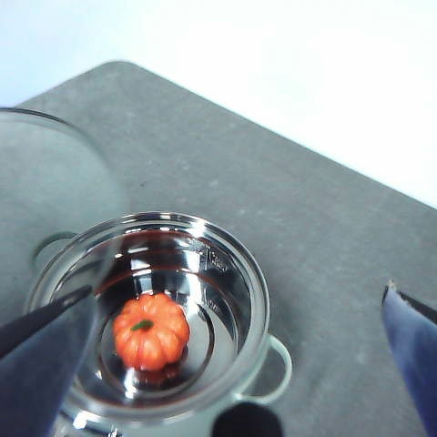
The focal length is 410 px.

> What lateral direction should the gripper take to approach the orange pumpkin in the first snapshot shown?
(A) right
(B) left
B
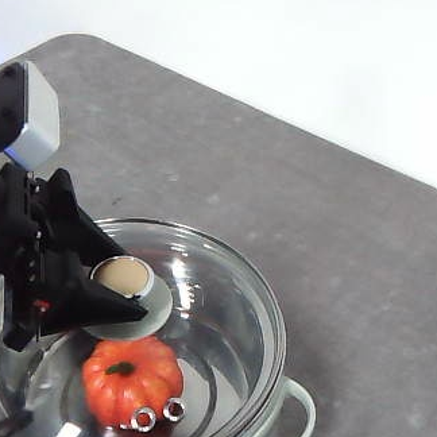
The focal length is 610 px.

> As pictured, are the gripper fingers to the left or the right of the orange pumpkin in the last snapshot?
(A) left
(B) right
B
